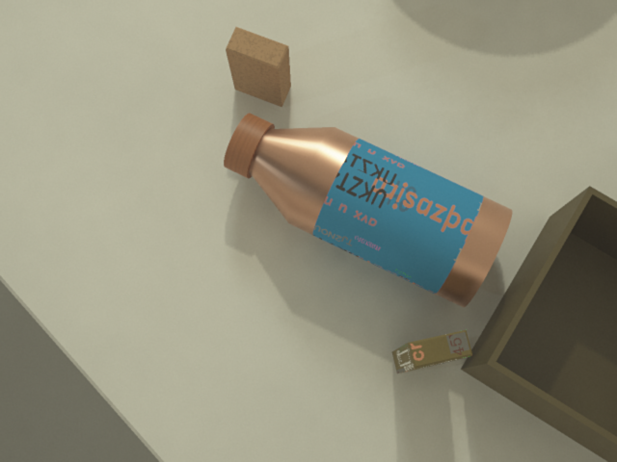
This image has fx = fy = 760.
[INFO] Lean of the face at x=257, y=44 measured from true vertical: 90°
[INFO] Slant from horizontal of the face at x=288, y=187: 46°
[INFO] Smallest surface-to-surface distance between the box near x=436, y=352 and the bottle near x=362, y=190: 1.6 centimeters
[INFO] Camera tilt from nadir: 13°
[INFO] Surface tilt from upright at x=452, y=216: 81°
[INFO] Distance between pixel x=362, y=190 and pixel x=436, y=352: 8.1 centimeters
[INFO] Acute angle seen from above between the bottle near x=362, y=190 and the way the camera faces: 64°
